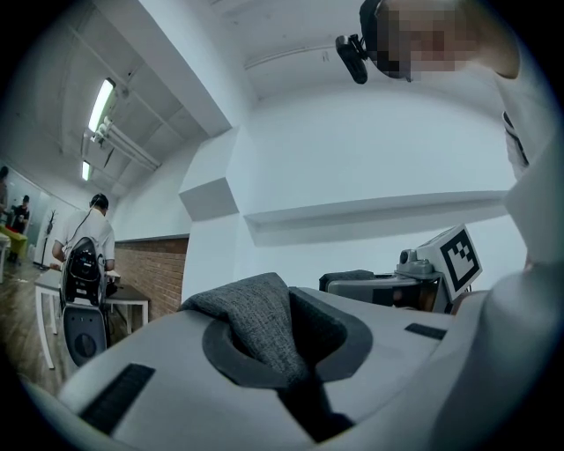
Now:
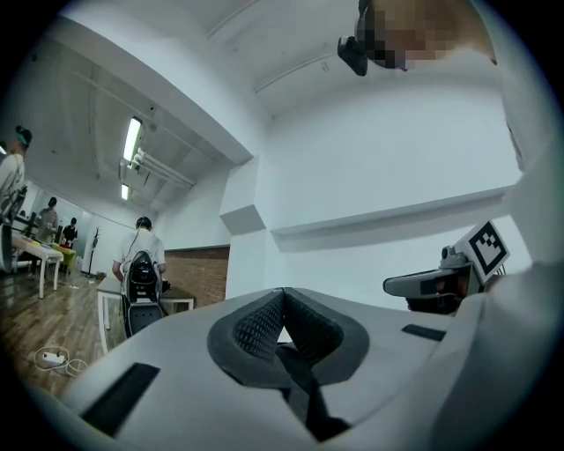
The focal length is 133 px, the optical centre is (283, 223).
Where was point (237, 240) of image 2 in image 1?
[199, 228]
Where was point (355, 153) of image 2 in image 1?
[353, 137]
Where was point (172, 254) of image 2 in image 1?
[127, 245]
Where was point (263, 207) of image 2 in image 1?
[237, 184]
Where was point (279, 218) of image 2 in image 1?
[257, 200]
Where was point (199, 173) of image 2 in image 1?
[167, 153]
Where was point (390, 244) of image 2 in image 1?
[392, 238]
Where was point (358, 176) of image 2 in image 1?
[358, 159]
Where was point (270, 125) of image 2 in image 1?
[255, 105]
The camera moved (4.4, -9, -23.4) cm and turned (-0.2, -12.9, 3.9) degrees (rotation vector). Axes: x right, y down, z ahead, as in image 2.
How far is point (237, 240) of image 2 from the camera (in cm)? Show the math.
In image 1: (199, 228)
Lens distortion: too large to triangulate
Estimated depth ≈ 114.3 cm
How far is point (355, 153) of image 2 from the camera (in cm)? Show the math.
In image 1: (353, 137)
Lens distortion: too large to triangulate
Estimated depth ≈ 83.9 cm
